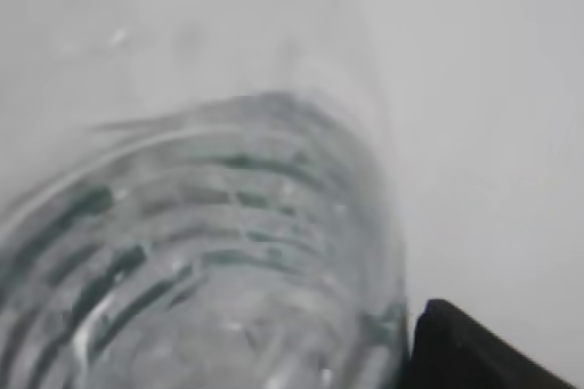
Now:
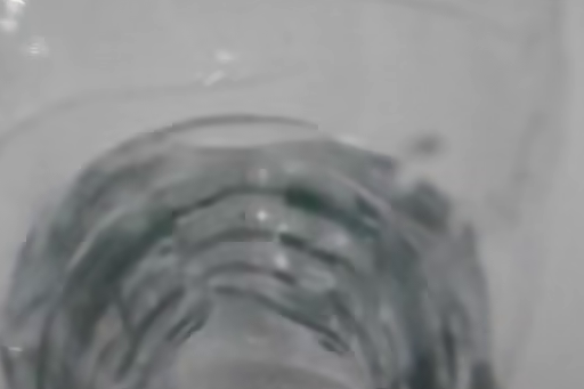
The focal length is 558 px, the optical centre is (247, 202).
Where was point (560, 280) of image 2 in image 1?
out of view
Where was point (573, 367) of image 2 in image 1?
out of view
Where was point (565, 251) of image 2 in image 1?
out of view
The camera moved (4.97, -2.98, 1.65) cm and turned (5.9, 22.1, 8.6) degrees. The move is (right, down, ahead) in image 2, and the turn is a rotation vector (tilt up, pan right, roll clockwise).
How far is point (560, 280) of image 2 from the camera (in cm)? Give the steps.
Match in image 1: out of view, so can't triangulate
Estimated depth ≈ 18.6 cm
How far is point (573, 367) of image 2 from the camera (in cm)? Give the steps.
Match in image 1: out of view, so can't triangulate
Estimated depth ≈ 16.1 cm
